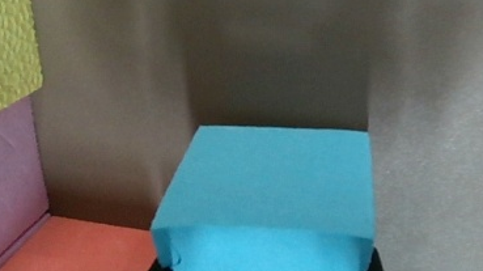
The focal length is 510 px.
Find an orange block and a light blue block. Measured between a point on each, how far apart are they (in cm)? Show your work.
Orange block: pixel (76, 262), depth ≈ 19.8 cm
Light blue block: pixel (265, 221), depth ≈ 13.2 cm
Gap across the image ≈ 8.6 cm
Depth gap = 19.8 - 13.2 = 6.6 cm
Total distance = sqrt(gap across the image^2 + depth gap^2) = sqrt(8.6^2 + 6.6^2) = 10.8 cm
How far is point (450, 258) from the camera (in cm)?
20.0
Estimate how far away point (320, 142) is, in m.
0.17
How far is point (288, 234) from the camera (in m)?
0.13
